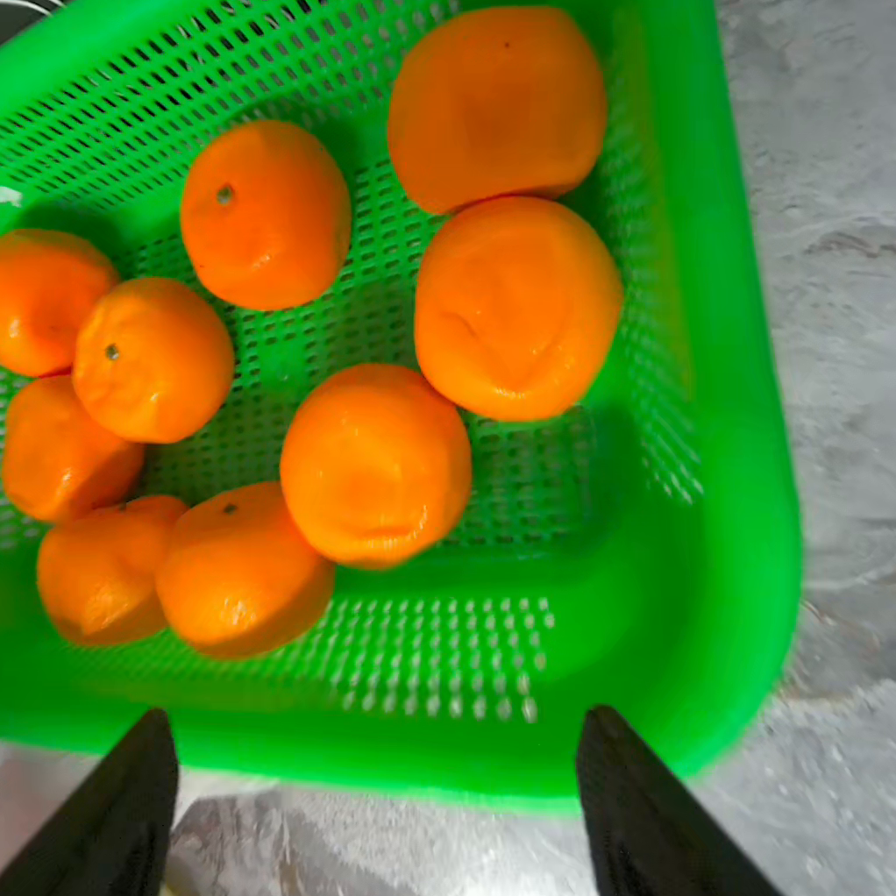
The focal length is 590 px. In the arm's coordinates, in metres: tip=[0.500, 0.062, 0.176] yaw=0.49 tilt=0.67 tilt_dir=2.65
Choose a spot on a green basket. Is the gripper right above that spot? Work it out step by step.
Green basket: pixel (741, 442)
Going straight down, the gripper lands at: (536, 585)
Offset right in the image: about 0.060 m
Offset up in the image: about 0.047 m
Image right, in the arm's axes = (cos(yaw), sin(yaw)) = (cos(0.49), sin(0.49)) = (0.882, 0.471)
Image up, in the arm's axes = (-sin(yaw), cos(yaw)) = (-0.471, 0.882)
Move = offset right * image right + offset up * image up = 0.060 * (0.882, 0.471) + 0.047 * (-0.471, 0.882) = (0.031, 0.070) m
Target = tip + move = (0.500, 0.062) + (0.031, 0.070) = (0.531, 0.132) m
Length of the move = sqrt(0.031^2 + 0.070^2) = 0.077 m
Lined up (within 0.02 m)? 0.077 >= 0.02, so no
